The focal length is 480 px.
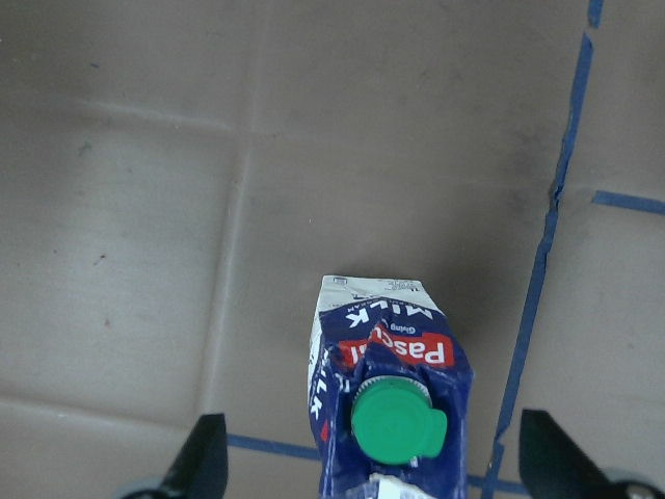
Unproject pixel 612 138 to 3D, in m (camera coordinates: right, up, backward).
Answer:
(0.205, 0.082, -0.355)

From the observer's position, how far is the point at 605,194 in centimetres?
35.9

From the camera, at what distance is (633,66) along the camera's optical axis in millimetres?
349

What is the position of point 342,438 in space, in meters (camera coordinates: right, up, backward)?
(0.003, -0.073, -0.188)

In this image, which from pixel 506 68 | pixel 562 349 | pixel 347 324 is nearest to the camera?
pixel 347 324

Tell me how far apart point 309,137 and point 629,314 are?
0.914 ft

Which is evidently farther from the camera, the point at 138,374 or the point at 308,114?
the point at 138,374

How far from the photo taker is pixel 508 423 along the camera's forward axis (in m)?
0.38

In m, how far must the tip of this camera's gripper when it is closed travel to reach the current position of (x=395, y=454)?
0.03

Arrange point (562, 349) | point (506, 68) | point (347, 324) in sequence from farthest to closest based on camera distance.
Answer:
1. point (562, 349)
2. point (506, 68)
3. point (347, 324)

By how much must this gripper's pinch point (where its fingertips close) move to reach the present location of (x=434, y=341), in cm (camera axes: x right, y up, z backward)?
(3.2, 1.7, -5.3)

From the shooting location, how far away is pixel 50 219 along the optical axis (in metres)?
0.37

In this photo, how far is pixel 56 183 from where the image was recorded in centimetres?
36.4

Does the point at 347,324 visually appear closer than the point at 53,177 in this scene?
Yes

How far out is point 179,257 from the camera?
1.211 feet

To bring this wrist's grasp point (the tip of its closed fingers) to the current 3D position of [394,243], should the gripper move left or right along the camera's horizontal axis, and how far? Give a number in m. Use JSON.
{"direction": "right", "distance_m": 0.033}

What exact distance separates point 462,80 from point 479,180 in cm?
7.3

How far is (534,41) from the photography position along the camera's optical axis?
348mm

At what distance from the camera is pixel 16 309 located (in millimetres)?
376

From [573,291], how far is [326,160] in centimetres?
21.2

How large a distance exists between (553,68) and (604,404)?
0.26 metres

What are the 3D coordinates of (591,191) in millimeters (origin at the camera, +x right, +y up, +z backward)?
(191, 43, -359)

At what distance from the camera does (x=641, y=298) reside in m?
0.37

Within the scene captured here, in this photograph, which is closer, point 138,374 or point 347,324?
point 347,324

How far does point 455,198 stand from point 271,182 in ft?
0.45

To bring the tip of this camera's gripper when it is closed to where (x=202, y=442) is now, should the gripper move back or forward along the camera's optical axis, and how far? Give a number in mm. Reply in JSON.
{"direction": "back", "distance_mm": 33}

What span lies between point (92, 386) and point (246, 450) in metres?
0.13
